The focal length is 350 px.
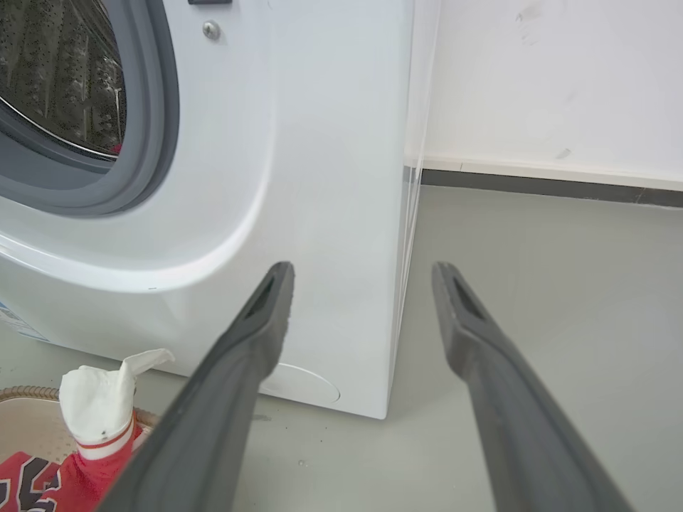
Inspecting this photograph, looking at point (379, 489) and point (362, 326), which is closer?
point (362, 326)

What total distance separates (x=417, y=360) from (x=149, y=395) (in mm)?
395

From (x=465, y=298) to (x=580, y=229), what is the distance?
2.523ft

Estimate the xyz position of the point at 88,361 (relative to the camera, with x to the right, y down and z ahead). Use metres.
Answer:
(-0.401, 0.167, 0.560)

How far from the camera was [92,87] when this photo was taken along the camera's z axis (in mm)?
550

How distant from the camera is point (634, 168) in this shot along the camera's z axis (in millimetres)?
688

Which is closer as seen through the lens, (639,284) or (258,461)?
(258,461)

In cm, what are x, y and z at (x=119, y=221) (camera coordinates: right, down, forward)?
(-19.5, -3.1, 31.1)

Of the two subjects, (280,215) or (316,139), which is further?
(280,215)

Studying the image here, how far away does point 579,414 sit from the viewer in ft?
1.48

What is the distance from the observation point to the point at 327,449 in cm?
45.3

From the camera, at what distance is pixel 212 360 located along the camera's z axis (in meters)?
0.08

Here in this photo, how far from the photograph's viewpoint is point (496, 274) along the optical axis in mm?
638

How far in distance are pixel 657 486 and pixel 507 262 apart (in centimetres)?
38.5

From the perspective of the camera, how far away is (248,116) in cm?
20.2

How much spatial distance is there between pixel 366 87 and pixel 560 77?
666 mm

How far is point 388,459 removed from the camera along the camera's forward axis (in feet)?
1.44
